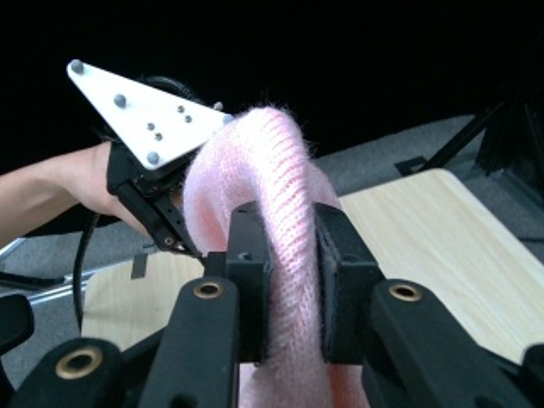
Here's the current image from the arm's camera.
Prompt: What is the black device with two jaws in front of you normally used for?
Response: It is used for gripping and holding objects.

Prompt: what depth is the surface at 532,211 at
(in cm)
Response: Somewhere near 132.6 cm.

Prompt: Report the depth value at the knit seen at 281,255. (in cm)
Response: Roughly 8.5 cm.

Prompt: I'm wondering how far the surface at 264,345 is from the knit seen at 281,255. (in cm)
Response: Around 2.0 cm.

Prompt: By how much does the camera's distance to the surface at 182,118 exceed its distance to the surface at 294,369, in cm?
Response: Around 12.1 cm deeper.

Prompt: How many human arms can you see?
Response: You can see one human arm.

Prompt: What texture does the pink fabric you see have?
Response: Ribbed knit, slightly fuzzy

